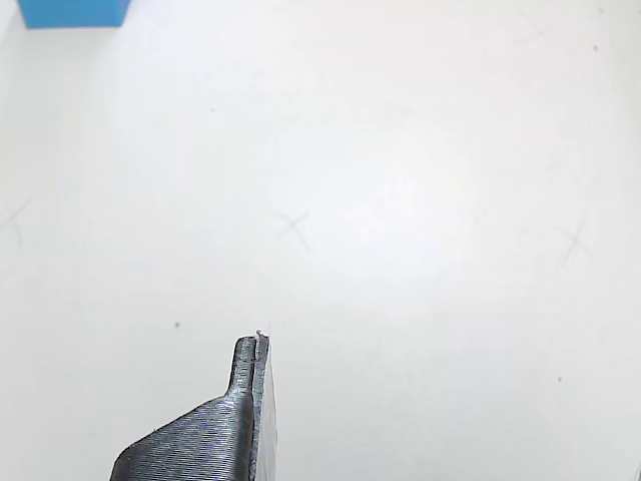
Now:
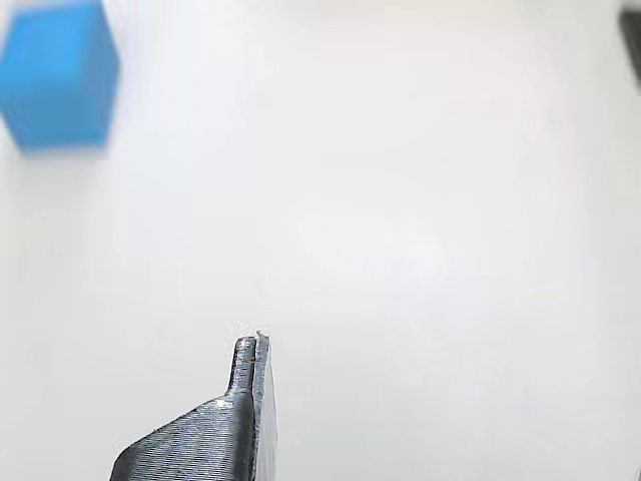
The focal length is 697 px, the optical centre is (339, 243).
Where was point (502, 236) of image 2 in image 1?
[545, 195]
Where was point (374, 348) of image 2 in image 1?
[409, 296]
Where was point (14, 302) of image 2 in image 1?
[15, 217]
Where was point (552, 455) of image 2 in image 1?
[584, 427]
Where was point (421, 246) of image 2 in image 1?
[463, 194]
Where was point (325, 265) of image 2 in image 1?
[362, 203]
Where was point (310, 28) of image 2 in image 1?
out of view
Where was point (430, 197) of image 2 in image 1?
[474, 147]
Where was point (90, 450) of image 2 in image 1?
[86, 387]
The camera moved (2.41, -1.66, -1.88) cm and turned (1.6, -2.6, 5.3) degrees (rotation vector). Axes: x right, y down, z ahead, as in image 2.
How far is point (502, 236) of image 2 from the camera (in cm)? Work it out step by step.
Same point in image 1: (545, 195)
Lens distortion: too large to triangulate
Depth by eye ≈ 27.2 cm
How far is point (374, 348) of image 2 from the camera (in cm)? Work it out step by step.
Same point in image 1: (409, 296)
Lens distortion: small
With the camera's turn undone = (409, 296) rotated by (-1.6, 2.6, -5.3) degrees = (447, 308)
Parallax in x = 447 − 374 = 73 px
Pixels from centre = 447 − 339 = 108 px
Depth = (focal length × move right − pixels from centre × move ahead) / parallax = (697 × 2.41 − 108 × (-1.88)) / 73 = (1679.77 − (-203.04)) / 73 = 1882.81 / 73 = 25.8 cm
